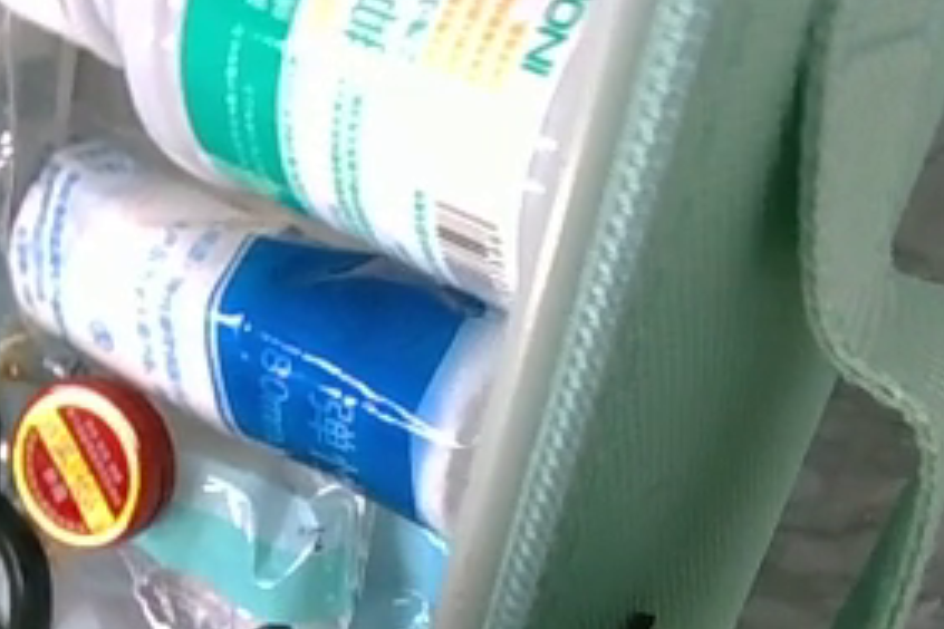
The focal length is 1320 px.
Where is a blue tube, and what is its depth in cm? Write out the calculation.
Location: (262, 319)
Opposite edges: (209, 422), (290, 238)
Apparent size = √((290 − 209)² + (422 − 238)²) = 201 px
Real size ≈ 2.8 cm
Depth = focal length × real size ÷ apparent size = 1320 × 2.8 ÷ 201 = 18.4 cm
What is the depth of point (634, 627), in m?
0.14
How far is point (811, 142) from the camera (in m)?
0.11
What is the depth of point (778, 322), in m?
0.13
